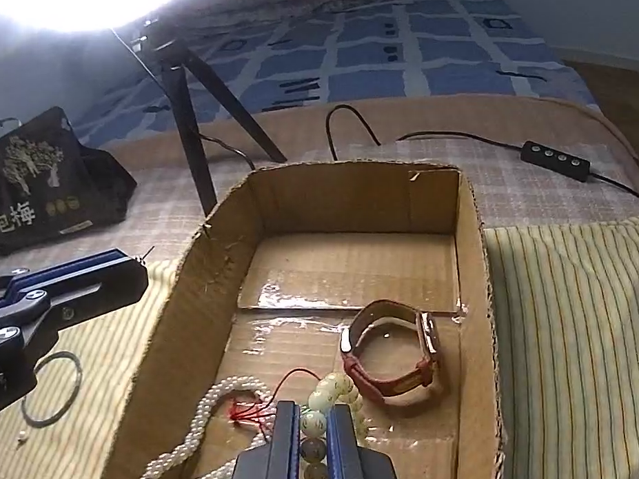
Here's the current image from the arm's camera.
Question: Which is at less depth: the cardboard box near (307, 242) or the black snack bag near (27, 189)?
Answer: the cardboard box

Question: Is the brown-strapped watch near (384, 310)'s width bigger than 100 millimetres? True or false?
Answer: false

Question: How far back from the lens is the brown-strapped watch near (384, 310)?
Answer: 26.0 centimetres

